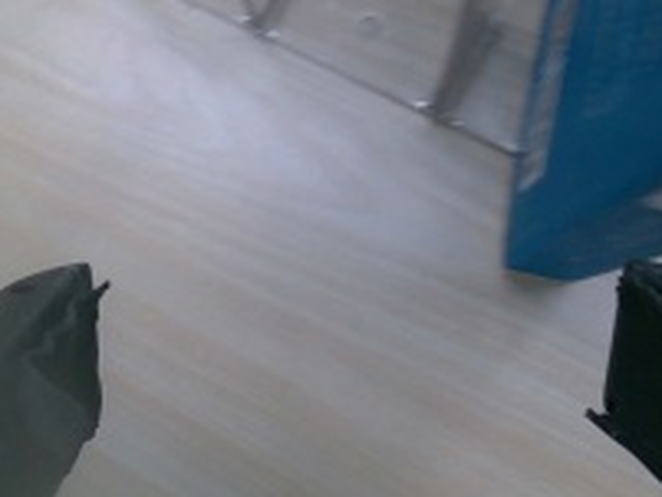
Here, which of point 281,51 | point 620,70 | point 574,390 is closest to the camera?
point 620,70

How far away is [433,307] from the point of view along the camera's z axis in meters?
0.27

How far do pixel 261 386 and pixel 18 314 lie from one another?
0.19 meters

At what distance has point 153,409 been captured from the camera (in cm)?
26.8

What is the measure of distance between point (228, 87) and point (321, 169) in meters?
0.05

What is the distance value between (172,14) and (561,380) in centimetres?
20.7

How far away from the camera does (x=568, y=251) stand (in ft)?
0.71

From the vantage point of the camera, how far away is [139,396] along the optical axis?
0.27 meters

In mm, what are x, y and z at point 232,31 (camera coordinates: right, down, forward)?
(-40, -87, 287)

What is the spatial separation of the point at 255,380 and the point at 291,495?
0.04m

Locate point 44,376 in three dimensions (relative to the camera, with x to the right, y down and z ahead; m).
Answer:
(-0.033, 0.015, 0.080)

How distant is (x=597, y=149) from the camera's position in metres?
0.18

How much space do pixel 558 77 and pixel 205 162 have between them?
0.434 feet

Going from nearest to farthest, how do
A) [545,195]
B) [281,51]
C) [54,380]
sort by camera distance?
[54,380], [545,195], [281,51]

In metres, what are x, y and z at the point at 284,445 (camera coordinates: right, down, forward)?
(-0.017, 0.073, 0.263)

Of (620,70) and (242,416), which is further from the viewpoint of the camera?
(242,416)

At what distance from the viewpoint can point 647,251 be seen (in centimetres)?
20.6

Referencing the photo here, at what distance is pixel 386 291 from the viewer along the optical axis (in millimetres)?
268

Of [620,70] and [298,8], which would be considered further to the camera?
[298,8]

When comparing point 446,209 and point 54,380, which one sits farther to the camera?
point 446,209

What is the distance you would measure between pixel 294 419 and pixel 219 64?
142 mm

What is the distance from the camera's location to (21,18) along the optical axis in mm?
295

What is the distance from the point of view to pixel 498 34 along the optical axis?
0.917ft
